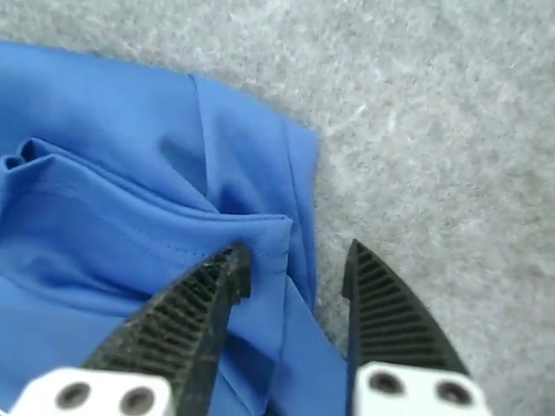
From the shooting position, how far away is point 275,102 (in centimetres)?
13.5

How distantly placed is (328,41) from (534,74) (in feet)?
0.230

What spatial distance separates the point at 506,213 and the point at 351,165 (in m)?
0.062

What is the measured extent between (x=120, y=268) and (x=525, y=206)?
15.1 cm

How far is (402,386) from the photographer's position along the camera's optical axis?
0.245ft

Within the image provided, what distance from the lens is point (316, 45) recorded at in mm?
129

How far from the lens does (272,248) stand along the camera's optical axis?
5.38 inches

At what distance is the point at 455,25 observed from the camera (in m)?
0.127

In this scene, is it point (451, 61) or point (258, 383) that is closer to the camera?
point (451, 61)

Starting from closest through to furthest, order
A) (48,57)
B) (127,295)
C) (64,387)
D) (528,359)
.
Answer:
(64,387) → (48,57) → (127,295) → (528,359)

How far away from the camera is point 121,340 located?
0.089m

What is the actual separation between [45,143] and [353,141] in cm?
10.3

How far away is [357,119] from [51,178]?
0.344 feet

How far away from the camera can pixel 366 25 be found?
5.00 inches

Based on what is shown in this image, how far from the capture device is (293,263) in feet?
0.472

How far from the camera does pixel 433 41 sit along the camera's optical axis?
0.128 m

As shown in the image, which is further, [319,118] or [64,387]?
[319,118]

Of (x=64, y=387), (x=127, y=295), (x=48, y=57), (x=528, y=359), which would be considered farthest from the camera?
(x=528, y=359)

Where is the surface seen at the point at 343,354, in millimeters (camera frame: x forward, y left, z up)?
(170, -31, -65)

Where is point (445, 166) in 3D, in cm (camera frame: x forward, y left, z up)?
(14.2, -6.2, 1.3)

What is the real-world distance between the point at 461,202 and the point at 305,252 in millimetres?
61

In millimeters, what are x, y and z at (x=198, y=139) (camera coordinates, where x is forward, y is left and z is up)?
(131, 25, 21)

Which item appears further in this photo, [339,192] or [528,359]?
[528,359]
